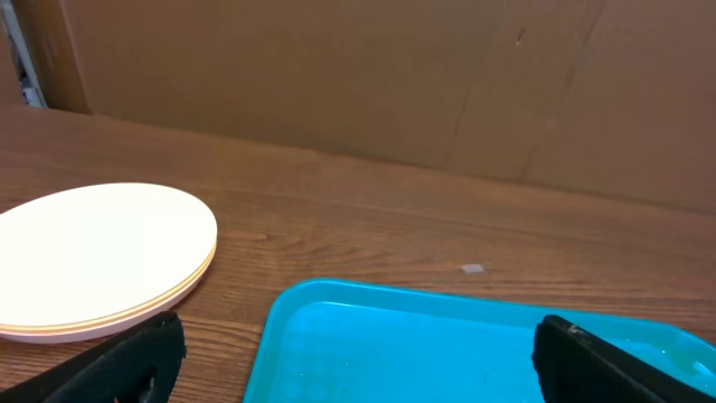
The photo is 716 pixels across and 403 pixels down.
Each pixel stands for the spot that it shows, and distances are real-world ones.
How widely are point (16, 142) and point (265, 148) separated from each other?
32.7 centimetres

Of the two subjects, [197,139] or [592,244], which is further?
[197,139]

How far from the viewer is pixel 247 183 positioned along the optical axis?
0.490 metres

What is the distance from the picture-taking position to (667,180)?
634 mm

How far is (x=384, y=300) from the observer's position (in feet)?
1.077

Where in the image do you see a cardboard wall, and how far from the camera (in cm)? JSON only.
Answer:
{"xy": [391, 80], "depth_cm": 55.9}

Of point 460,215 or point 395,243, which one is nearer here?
point 395,243

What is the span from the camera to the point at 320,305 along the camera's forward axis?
0.320 m

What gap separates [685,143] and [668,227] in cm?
14.4

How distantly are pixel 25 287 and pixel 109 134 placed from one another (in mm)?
340

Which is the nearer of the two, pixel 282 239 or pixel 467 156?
pixel 282 239

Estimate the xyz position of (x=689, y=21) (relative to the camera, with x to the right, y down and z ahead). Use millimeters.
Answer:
(460, -252, 502)

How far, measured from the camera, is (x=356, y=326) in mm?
306

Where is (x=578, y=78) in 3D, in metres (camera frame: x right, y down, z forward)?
(0.333, -0.188, 0.547)

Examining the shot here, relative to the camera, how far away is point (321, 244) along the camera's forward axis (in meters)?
0.401

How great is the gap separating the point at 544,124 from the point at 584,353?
59.3 cm

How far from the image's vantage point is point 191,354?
263mm

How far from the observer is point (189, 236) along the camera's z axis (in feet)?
1.173
